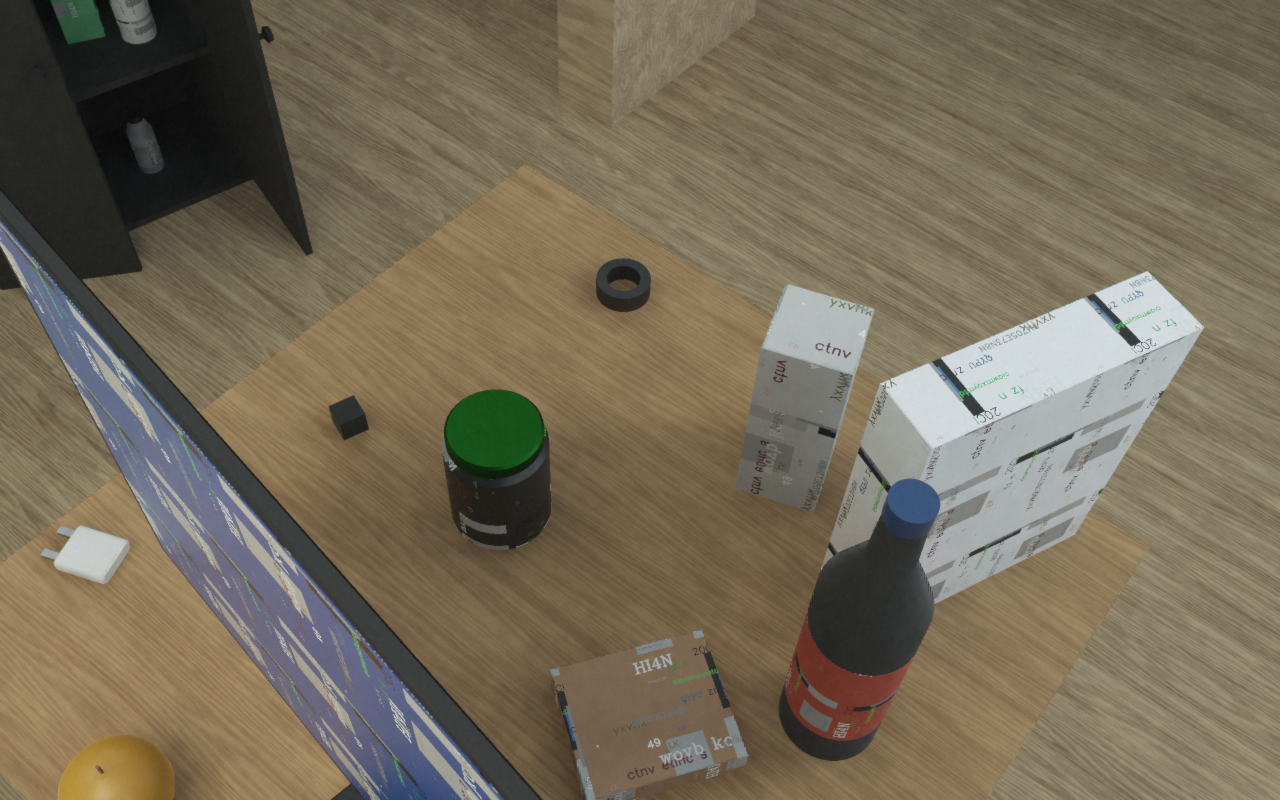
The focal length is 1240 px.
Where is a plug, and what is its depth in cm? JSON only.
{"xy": [89, 553], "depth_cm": 98.1}
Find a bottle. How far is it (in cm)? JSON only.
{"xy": [861, 630], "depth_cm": 76.3}
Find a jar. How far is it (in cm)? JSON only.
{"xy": [497, 469], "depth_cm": 91.8}
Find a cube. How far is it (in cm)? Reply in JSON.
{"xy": [348, 417], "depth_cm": 105.7}
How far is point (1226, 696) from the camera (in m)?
1.929
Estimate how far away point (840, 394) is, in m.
0.913
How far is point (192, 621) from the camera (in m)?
0.964
